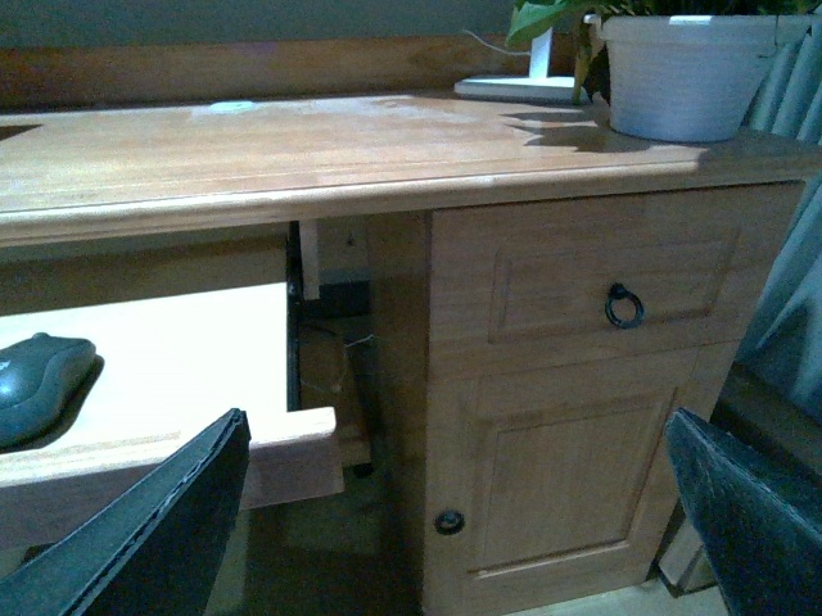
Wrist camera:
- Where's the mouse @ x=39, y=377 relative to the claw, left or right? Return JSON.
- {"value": "left"}
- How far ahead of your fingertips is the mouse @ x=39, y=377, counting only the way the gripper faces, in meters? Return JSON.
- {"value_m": 0.134}
